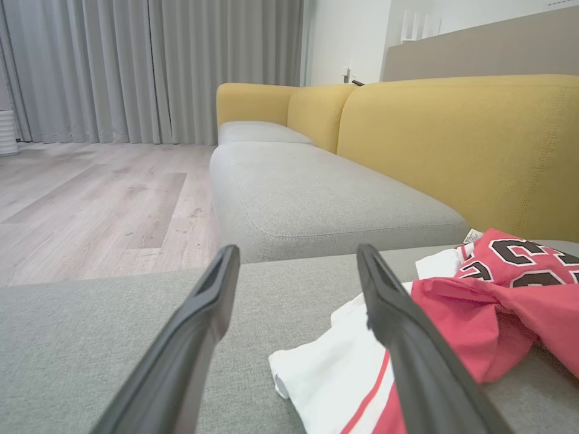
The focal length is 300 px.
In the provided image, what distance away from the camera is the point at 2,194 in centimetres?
158.4

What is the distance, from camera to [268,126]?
230.0 cm

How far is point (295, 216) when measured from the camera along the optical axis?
23.85 inches

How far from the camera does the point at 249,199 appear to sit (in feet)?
2.34

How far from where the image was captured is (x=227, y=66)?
322.0cm

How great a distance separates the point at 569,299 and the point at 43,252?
1398 millimetres

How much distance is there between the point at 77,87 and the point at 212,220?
266.6cm

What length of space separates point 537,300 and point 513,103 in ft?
2.14

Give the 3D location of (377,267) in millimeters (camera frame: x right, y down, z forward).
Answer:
(28, 16, 92)

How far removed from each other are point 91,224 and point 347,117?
130.3 cm

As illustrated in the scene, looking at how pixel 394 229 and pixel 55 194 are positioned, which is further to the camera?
pixel 55 194

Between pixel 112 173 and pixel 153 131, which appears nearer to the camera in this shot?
pixel 112 173

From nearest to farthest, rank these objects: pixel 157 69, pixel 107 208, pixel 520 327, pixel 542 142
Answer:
pixel 520 327 < pixel 542 142 < pixel 107 208 < pixel 157 69

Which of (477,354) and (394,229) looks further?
(394,229)

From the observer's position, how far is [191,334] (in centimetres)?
6.6

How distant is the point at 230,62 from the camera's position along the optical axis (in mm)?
3213

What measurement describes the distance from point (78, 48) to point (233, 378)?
146.87 inches

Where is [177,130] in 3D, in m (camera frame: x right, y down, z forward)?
(-1.242, -0.957, 3.322)

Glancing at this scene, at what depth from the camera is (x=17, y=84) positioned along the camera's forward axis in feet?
9.23

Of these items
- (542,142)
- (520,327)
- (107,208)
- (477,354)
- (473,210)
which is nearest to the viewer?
(477,354)

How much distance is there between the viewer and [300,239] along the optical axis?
56.5cm

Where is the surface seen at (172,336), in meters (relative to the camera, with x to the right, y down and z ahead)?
(-0.026, 0.027, 0.065)

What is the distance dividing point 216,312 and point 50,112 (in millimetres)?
3890
